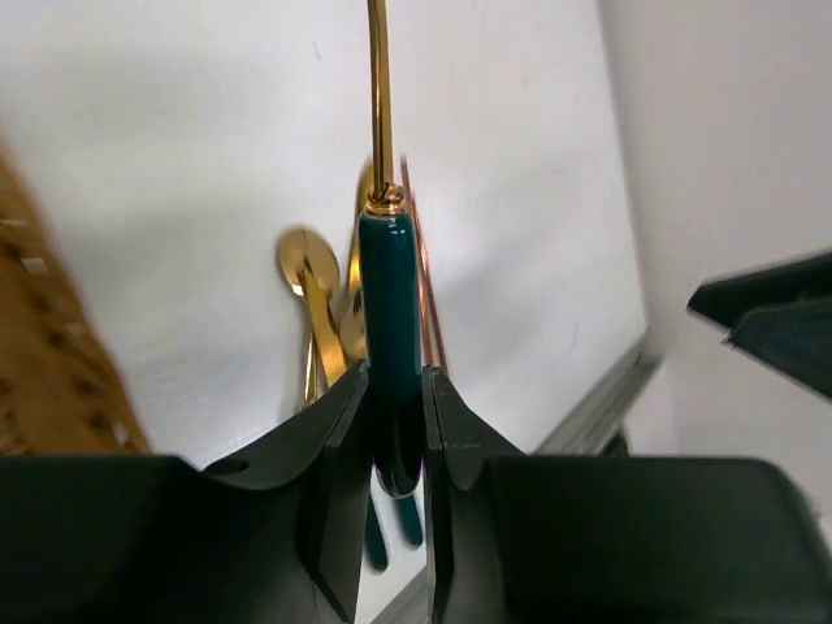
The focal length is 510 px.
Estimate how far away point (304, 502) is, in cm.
6.1
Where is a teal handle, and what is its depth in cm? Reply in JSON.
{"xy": [385, 237], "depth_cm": 9.8}
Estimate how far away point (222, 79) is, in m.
0.259
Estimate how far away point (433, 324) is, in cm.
37.4
